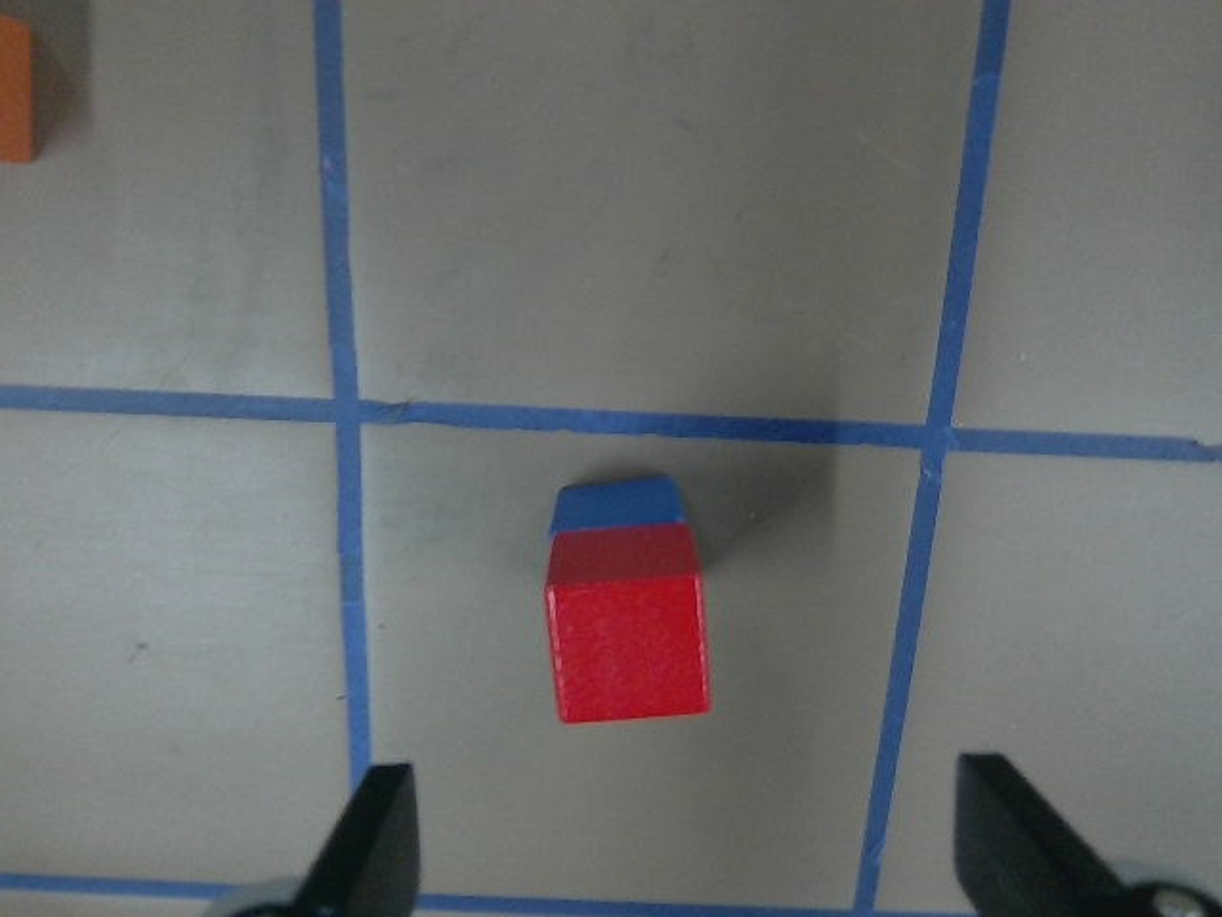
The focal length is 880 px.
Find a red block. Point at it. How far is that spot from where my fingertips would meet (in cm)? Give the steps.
Where the fingertips would meet: at (682, 784), depth ~ 16.0 cm
Red block: at (631, 646), depth ~ 27.6 cm
Forward = object depth - fingertip depth = 27.6 - 16.0 = 11.6 cm
Right of the fingertips ~ -0.8 cm
Down from the fingertips ~ 0.1 cm
Distance = sqrt(forward**2 + right**2 + down**2) = sqrt(11.6**2 + (-0.8)**2 + 0.1**2) = 11.6 cm
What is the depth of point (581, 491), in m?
0.358
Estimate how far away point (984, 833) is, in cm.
13.4
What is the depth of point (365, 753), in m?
0.398
